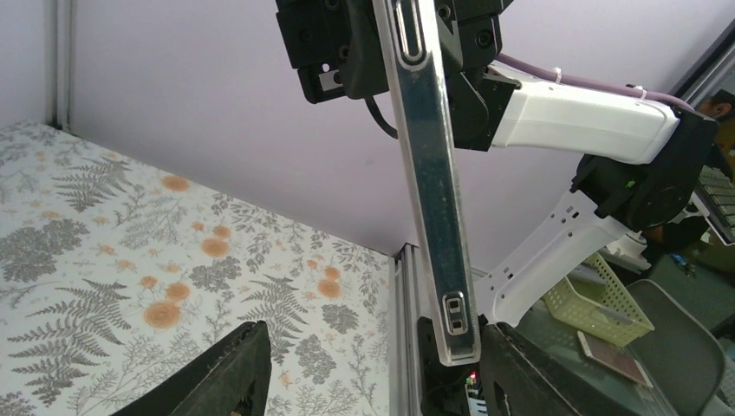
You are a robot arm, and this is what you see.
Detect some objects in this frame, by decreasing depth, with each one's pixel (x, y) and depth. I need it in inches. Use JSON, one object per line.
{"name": "dark gray chair", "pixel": [687, 363], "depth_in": 31.7}
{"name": "light green plastic basket", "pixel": [618, 320], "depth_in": 31.5}

